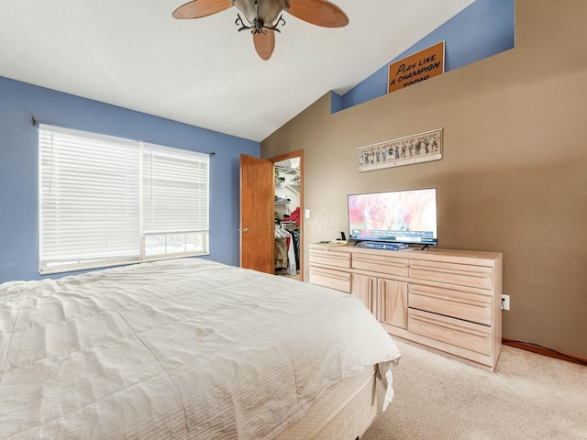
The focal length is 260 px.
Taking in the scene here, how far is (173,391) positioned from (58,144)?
3151mm

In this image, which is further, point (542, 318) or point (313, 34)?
point (313, 34)

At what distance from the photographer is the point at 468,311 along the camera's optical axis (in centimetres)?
191

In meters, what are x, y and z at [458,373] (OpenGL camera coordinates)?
(1.17, -1.09, -1.82)

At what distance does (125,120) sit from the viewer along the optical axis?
3.04 m

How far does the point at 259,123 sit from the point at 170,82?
139 cm

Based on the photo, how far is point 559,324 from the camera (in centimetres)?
199

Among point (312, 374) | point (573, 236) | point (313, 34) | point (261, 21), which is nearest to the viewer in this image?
point (312, 374)

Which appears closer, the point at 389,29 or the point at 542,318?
the point at 542,318

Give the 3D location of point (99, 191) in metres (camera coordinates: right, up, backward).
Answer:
(-2.17, 0.32, -2.88)

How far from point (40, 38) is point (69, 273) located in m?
2.13

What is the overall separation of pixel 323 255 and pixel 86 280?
2.13m

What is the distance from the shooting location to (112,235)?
2963 millimetres

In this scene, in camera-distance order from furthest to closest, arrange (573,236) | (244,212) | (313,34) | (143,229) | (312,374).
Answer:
(244,212)
(143,229)
(313,34)
(573,236)
(312,374)

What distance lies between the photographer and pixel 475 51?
2.50m

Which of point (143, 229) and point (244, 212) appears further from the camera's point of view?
point (244, 212)

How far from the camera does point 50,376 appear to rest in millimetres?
645

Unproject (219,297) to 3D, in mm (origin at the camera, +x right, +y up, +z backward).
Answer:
(-367, -386, -1281)

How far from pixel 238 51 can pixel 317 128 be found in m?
1.48

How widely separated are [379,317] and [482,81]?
2.34 m

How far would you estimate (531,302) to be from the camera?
2.11 m

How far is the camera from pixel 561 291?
199 centimetres

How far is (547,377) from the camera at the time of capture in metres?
1.76
